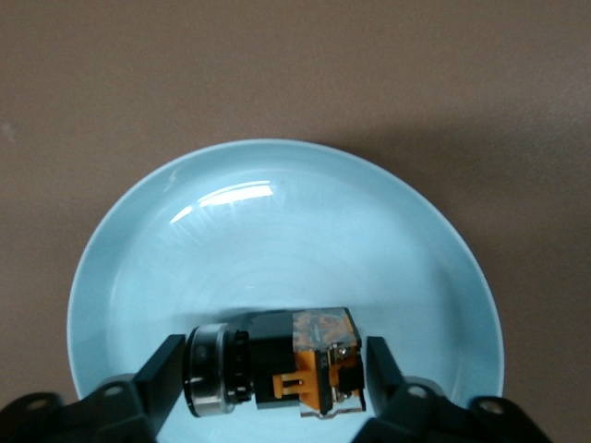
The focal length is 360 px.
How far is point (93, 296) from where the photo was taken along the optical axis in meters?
0.158

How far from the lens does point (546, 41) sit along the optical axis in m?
0.137

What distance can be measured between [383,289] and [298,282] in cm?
3.6

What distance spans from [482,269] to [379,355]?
0.059 meters

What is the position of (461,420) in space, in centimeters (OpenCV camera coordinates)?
(4.7, 5.6, 10.3)

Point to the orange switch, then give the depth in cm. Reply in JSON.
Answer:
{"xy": [276, 370], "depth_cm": 12.9}

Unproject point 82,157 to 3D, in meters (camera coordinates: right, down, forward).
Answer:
(-0.102, -0.032, 0.167)

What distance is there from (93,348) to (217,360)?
0.237ft

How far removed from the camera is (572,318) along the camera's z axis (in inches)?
5.93

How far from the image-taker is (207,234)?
0.516 ft

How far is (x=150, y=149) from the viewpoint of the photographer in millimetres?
163

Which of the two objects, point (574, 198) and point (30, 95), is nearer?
point (574, 198)

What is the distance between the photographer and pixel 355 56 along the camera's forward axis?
0.480 ft

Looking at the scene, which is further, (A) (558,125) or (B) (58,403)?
(A) (558,125)

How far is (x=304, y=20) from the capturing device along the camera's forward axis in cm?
14.7

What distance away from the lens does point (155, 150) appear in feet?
0.533

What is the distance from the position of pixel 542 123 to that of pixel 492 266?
0.199 ft
